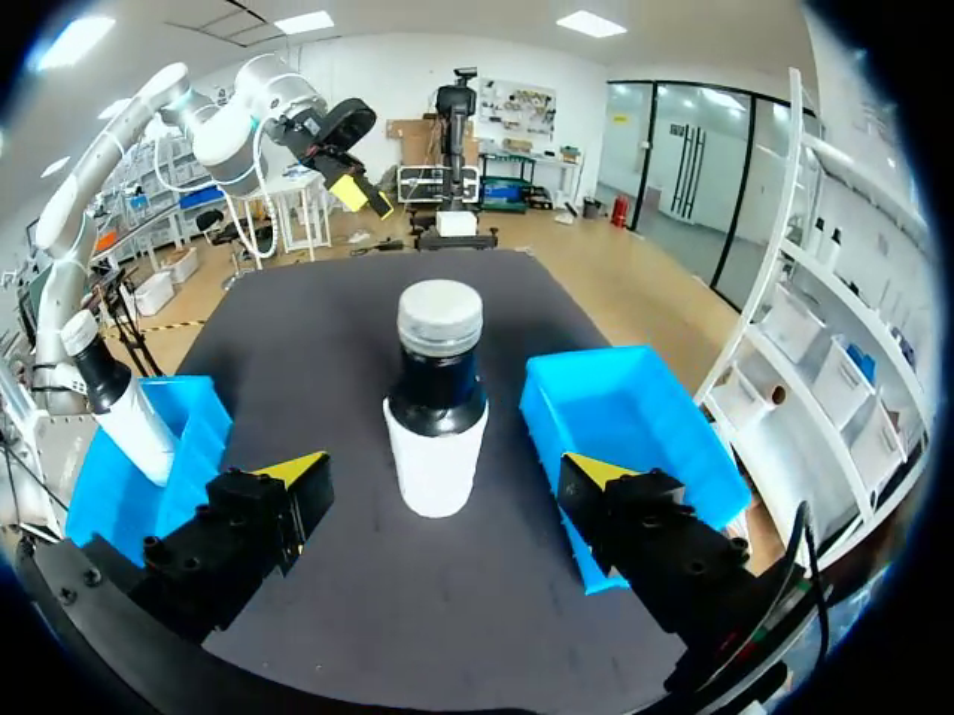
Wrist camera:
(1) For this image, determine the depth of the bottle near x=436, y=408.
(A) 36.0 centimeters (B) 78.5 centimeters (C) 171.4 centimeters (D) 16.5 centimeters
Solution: D
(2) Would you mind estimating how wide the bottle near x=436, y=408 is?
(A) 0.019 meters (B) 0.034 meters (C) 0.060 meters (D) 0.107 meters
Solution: C
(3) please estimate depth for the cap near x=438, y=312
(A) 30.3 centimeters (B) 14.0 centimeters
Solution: B
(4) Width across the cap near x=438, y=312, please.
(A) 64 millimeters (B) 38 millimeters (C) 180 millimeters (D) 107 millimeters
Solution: B
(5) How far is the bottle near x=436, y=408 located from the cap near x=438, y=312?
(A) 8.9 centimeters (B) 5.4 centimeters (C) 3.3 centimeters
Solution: B
